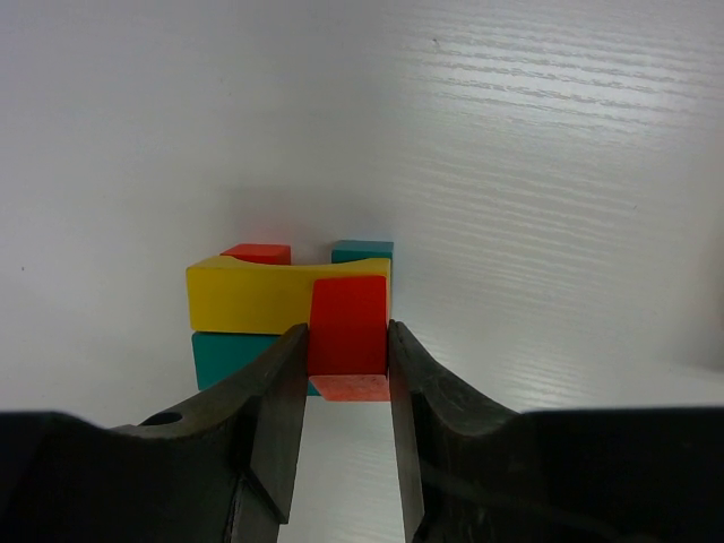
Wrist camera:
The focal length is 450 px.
Now determine: the red block located at (x=348, y=322) or the teal block located at (x=363, y=249), which is farther from the camera?

It's the teal block.

Is the yellow bar located at (x=249, y=295) less than 20 centimetres out from the lens? Yes or no?

yes

Can you estimate how far the yellow bar located at (x=249, y=295) is from the teal block located at (x=363, y=249)?

I'd say 5.2 centimetres.

Identify whichever of the point at (x=290, y=302) and the point at (x=424, y=255) lies farther from the camera.

My answer is the point at (x=424, y=255).

Report the depth value at the point at (x=588, y=60).

Approximately 17.9 centimetres.

The point at (x=269, y=439) or the point at (x=404, y=26): which one is farther away from the camera?

That's the point at (x=404, y=26).

